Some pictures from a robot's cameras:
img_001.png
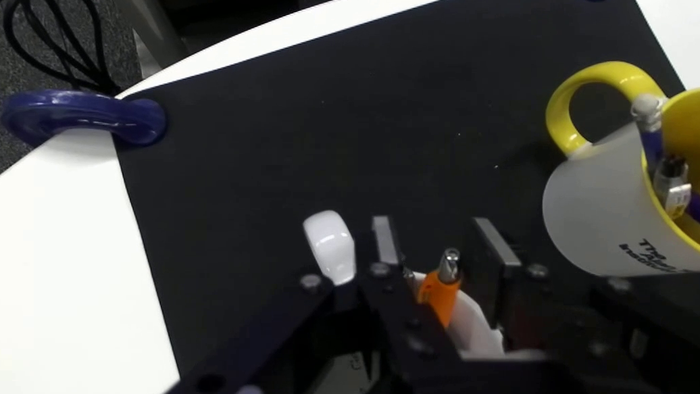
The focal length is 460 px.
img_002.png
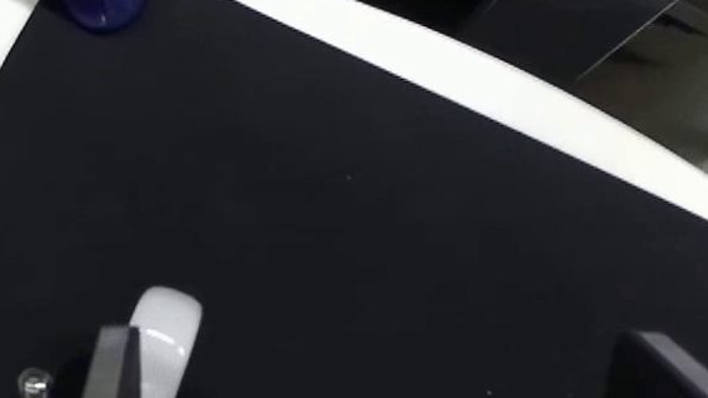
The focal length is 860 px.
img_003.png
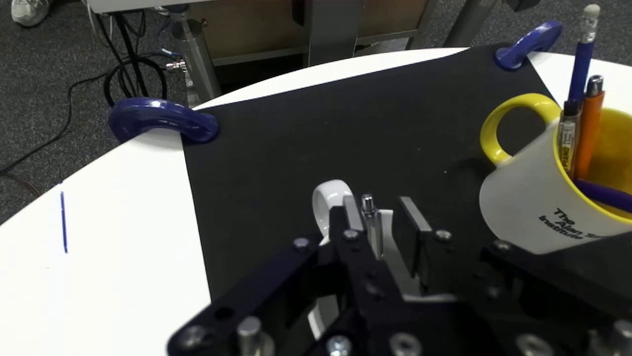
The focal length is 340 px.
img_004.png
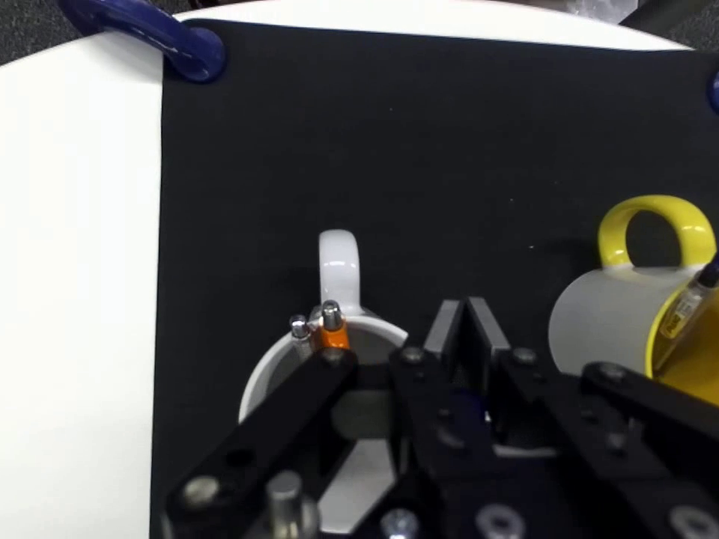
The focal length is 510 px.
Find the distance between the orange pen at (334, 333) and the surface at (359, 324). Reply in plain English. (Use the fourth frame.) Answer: It comes to 2.3 cm.
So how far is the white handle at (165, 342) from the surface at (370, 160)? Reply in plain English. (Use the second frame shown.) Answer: The distance is about 13.7 cm.
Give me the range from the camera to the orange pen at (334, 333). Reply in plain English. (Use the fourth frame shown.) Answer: That's 19.5 cm.
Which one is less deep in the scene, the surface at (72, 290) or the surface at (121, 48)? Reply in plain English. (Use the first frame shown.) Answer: I'd say the surface at (72, 290).
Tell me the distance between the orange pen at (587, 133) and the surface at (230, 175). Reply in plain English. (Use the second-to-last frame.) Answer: Roughly 26.4 cm in a straight line.
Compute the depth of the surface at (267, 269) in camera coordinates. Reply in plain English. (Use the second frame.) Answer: Looks like 30.7 cm.
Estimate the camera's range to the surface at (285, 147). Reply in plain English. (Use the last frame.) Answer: Roughly 30.3 cm.
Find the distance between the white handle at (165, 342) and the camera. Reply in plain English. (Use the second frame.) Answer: Close to 21.1 cm.
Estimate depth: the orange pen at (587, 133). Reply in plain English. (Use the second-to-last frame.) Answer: 21.9 cm, roughly.
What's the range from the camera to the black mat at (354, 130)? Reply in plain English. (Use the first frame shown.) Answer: About 30.0 cm from the camera.
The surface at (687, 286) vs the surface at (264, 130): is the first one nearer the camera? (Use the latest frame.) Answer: Yes
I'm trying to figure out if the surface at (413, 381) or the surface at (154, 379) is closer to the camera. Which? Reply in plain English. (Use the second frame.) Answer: That's the surface at (154, 379).
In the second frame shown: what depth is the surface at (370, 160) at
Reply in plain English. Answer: 32.7 cm.
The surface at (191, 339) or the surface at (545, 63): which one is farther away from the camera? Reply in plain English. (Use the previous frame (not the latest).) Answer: The surface at (545, 63), by depth.
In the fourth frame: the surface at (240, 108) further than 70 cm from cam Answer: No
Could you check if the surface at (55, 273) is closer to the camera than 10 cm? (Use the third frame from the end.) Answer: No
